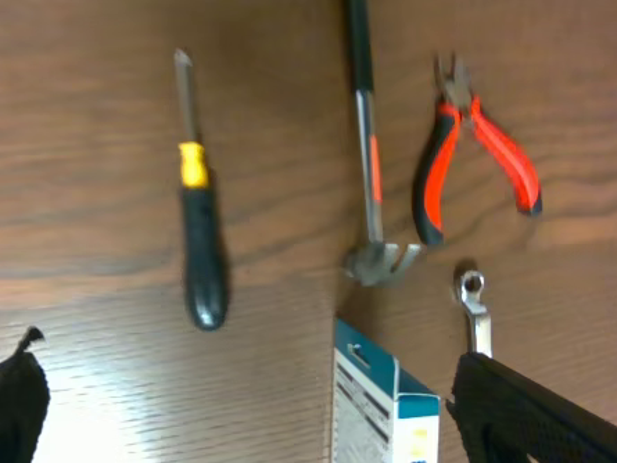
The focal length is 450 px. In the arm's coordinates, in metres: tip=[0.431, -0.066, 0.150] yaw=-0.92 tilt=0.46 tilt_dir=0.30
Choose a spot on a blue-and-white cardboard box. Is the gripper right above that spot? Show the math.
Blue-and-white cardboard box: at (386, 408)
Going straight down, the gripper lands at: (201, 292)
Offset right in the image ≈ 0.079 m
Offset up in the image ≈ -0.045 m
Image right, in the arm's axes = (cos(yaw), sin(yaw)) = (cos(-0.92), sin(-0.92)) = (0.606, -0.796)
Image up, in the arm's axes = (-sin(yaw), cos(yaw)) = (0.796, 0.606)
Move = offset right · image right + offset up · image up = 0.079 · (0.606, -0.796) + (-0.045) · (0.796, 0.606) = (0.012, -0.090) m
New position = tip + move = (0.431, -0.066) + (0.012, -0.090) = (0.443, -0.156) m
Length of the move = √(0.012² + (-0.090)²) = 0.091 m
Lined up (within 0.02 m)? 0.091 ≥ 0.02, so no
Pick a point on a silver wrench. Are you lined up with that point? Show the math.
Silver wrench: at (469, 280)
Going straight down, the gripper lands at: (201, 292)
Offset right in the image ≈ 0.164 m
Offset up in the image ≈ 0.002 m
Image right, in the arm's axes = (cos(yaw), sin(yaw)) = (cos(-0.92), sin(-0.92)) = (0.606, -0.796)
Image up, in the arm's axes = (-sin(yaw), cos(yaw)) = (0.796, 0.606)
Move = offset right · image right + offset up · image up = 0.164 · (0.606, -0.796) + 0.002 · (0.796, 0.606) = (0.101, -0.129) m
New position = tip + move = (0.431, -0.066) + (0.101, -0.129) = (0.532, -0.195) m
Length of the move = √(0.101² + (-0.129)²) = 0.164 m
Lined up (within 0.02 m)? 0.164 ≥ 0.02, so no
